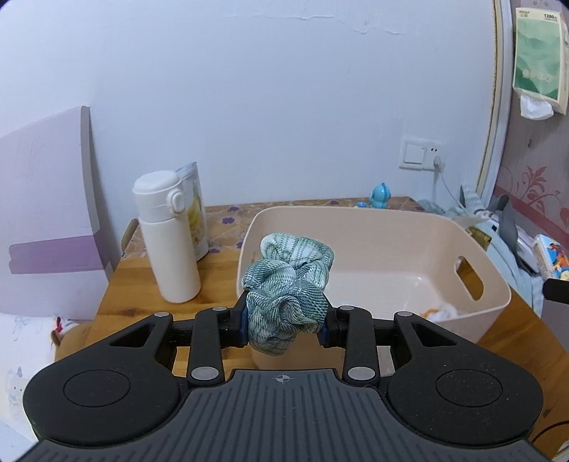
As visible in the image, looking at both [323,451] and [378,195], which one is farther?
[378,195]

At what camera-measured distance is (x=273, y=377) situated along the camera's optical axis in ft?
0.197

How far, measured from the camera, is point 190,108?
498mm

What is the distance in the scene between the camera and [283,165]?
608mm

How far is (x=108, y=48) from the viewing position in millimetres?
374

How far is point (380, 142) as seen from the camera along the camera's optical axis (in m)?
0.622

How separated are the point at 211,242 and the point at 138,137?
0.299 metres

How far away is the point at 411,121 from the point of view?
0.603 metres

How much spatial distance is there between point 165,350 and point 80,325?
65.1 cm

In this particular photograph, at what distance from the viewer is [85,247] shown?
486mm

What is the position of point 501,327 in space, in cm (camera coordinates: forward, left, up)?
(29.2, -34.6, -14.9)

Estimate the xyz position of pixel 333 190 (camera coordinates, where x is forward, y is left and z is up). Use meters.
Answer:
(0.666, -0.128, 0.109)

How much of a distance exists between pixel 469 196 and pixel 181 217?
87.1 cm

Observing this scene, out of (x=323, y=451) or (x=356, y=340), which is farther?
(x=356, y=340)

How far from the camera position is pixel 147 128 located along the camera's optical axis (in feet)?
1.625

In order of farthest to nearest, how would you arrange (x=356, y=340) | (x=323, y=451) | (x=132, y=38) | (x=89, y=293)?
(x=89, y=293), (x=132, y=38), (x=356, y=340), (x=323, y=451)

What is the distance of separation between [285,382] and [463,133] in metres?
0.889

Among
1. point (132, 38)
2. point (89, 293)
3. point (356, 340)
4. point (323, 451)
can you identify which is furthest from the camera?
point (89, 293)

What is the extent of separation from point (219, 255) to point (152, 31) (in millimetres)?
497

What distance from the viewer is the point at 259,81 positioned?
498 millimetres

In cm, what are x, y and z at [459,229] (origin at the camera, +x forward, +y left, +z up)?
(31.9, -25.1, 0.6)

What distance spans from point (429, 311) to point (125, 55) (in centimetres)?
72.3

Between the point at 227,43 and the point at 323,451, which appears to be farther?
the point at 227,43
